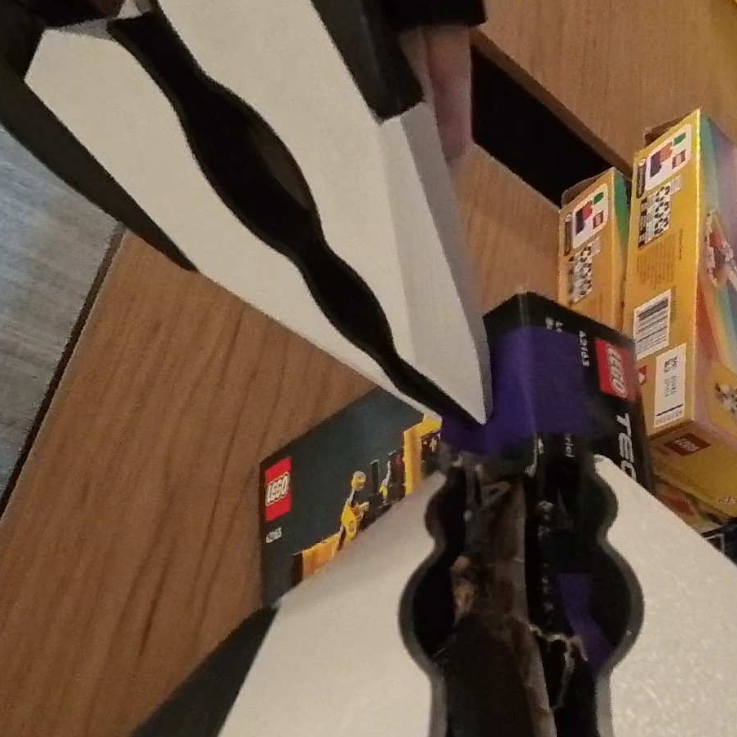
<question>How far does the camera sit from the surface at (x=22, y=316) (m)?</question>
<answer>1.479 m.</answer>
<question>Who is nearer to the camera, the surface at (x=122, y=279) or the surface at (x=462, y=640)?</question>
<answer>The surface at (x=462, y=640).</answer>
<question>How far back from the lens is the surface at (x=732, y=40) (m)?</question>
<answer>0.667 m.</answer>
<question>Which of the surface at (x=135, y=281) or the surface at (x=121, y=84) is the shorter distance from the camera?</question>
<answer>The surface at (x=121, y=84).</answer>
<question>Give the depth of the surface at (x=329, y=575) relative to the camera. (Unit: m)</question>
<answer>0.100 m.</answer>
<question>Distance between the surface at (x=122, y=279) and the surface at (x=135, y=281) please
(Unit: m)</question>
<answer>0.004 m.</answer>
